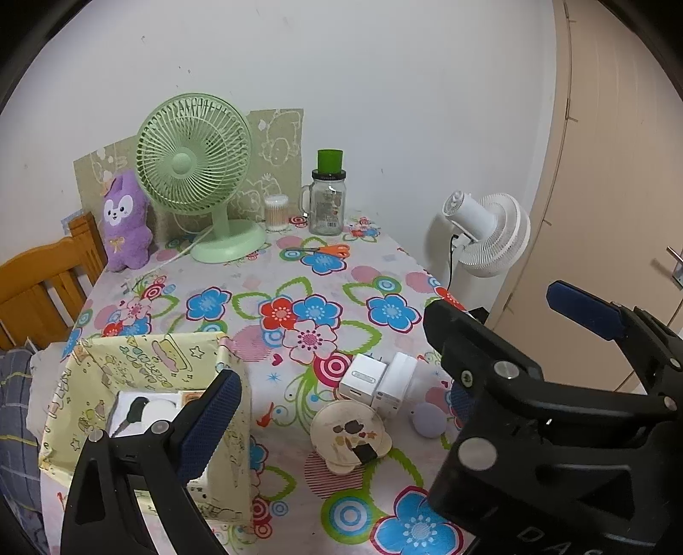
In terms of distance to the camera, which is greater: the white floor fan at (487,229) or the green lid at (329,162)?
white floor fan

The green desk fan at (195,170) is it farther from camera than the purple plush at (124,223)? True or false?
False

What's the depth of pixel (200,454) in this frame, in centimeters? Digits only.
7.0

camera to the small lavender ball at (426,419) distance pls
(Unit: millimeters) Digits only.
250

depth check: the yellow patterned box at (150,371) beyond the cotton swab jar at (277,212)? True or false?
False

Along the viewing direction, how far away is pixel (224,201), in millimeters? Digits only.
394

